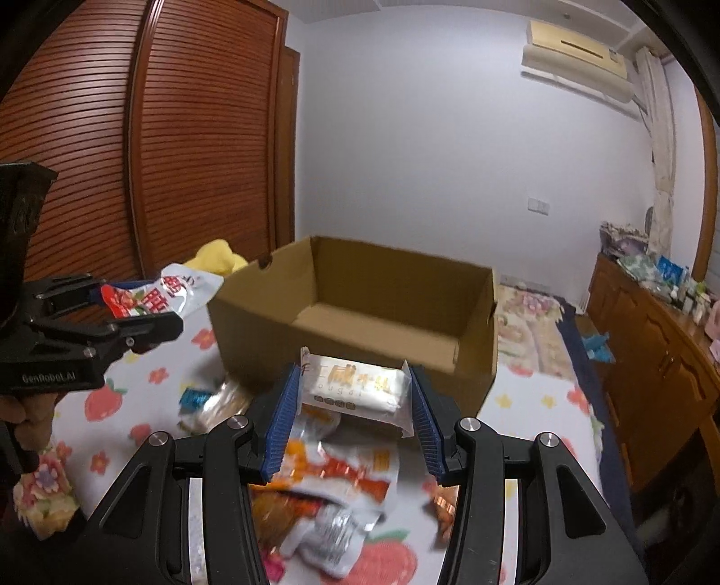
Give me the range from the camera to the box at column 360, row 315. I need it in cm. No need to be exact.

approximately 47 cm

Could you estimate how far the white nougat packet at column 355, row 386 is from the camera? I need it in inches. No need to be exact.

approximately 4 in

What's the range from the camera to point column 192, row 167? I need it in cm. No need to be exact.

approximately 79 cm

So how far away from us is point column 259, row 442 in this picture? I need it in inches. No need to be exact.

approximately 3 in

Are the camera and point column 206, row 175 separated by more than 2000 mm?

no

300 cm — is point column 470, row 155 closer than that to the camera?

yes

